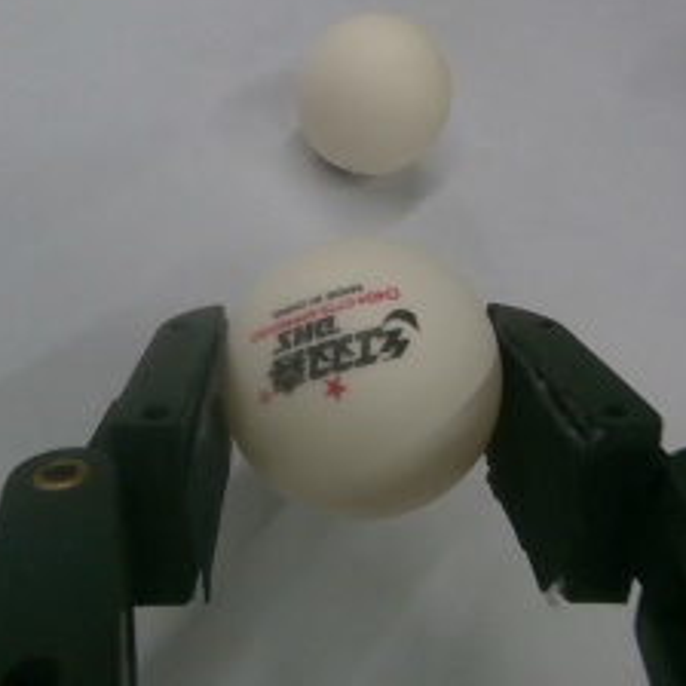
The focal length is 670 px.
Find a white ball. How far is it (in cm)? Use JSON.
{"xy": [365, 372], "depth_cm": 7.1}
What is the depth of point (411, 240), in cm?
17.7
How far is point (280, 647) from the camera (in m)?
0.118
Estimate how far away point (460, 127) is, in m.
0.207
